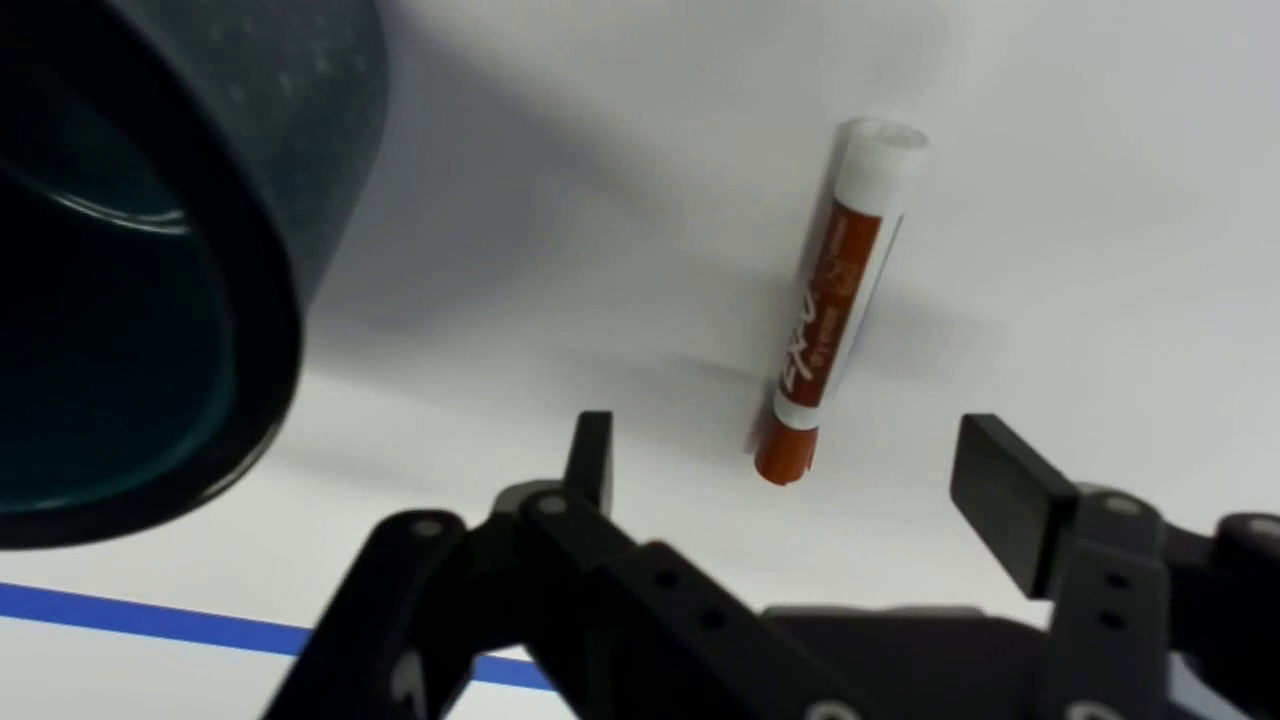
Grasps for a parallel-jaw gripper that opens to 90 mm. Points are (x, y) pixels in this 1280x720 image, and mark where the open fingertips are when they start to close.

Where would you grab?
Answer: [[752, 320], [881, 328]]

